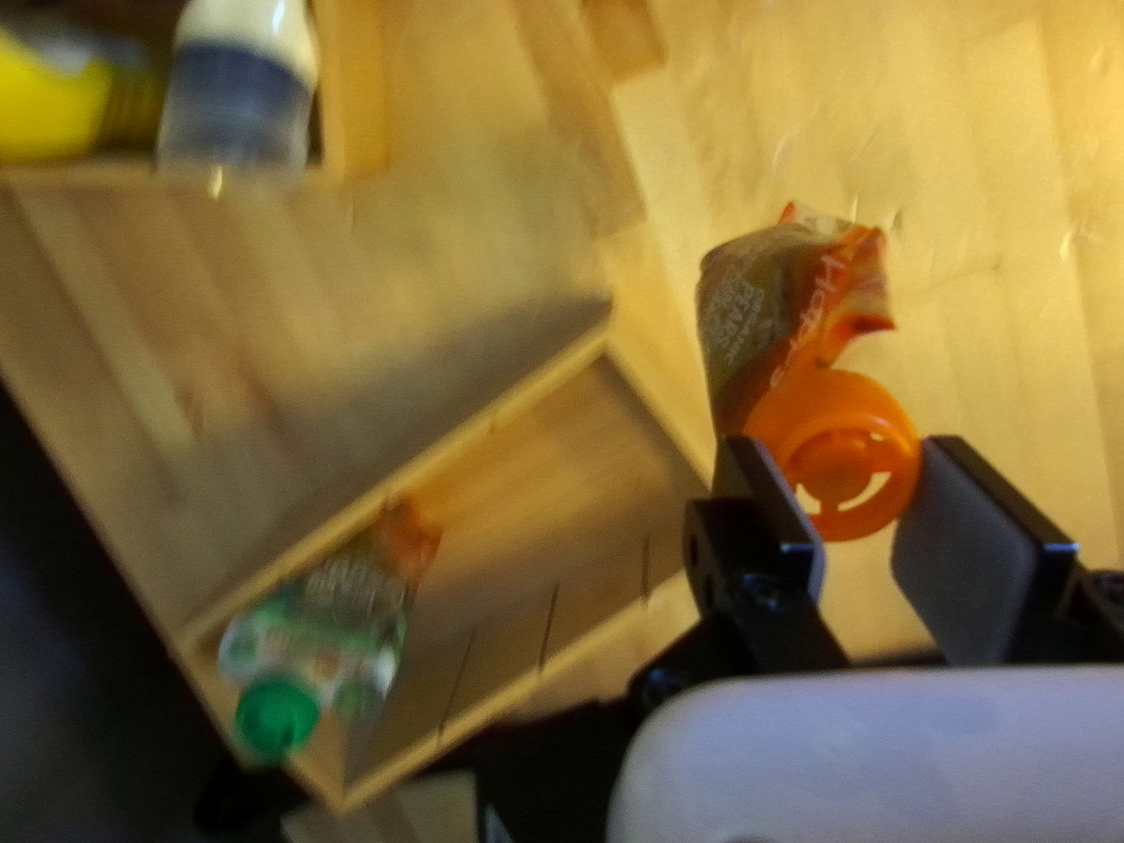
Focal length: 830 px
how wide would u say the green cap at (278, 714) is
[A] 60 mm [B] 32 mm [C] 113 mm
B

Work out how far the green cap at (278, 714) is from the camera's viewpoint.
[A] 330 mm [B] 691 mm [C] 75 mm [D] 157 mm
A

